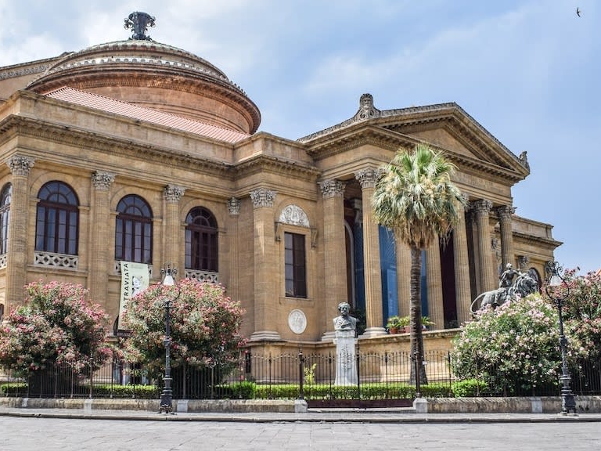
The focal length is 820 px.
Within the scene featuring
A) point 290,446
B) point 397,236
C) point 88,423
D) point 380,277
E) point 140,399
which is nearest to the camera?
point 290,446

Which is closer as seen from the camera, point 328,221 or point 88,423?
point 88,423

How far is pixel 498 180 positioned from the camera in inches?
1762

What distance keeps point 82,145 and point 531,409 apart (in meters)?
21.1

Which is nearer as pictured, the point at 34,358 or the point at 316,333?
the point at 34,358

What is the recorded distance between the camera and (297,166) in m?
38.7

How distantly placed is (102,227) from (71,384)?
9.22 meters

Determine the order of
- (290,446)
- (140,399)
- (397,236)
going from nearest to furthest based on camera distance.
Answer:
1. (290,446)
2. (140,399)
3. (397,236)

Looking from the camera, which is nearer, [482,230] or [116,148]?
[116,148]

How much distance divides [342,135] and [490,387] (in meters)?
16.5

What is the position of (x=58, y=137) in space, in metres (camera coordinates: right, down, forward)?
(-10.02, -3.64, 33.60)

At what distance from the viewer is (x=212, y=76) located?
48.1 meters

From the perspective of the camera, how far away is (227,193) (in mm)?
39034

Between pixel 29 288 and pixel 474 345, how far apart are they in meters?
15.4

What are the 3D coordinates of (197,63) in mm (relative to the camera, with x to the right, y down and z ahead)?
(-6233, -9838, 49327)

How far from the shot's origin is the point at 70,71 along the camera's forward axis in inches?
1805

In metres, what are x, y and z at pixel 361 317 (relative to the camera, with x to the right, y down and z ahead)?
(2.89, 4.33, 38.50)

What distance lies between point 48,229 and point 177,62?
17619mm

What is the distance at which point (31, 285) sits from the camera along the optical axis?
94.9 ft

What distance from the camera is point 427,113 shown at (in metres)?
39.8

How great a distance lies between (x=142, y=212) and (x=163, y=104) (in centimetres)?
1162

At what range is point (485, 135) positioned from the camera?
42.8 metres

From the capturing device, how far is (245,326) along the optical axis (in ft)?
123
